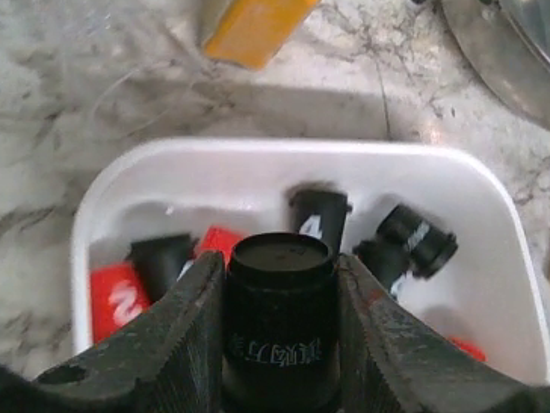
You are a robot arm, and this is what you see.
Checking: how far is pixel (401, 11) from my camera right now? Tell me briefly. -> It's 43.8cm away.
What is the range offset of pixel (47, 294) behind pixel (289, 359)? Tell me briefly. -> The gap is 14.9cm.
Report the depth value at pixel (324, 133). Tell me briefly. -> Its depth is about 37.6cm.
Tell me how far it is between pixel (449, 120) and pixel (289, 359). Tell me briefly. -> I'd say 33.3cm.
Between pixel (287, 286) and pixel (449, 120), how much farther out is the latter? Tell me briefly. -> Pixel (449, 120) is 29.5cm farther back.
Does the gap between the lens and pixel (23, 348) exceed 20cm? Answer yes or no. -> yes
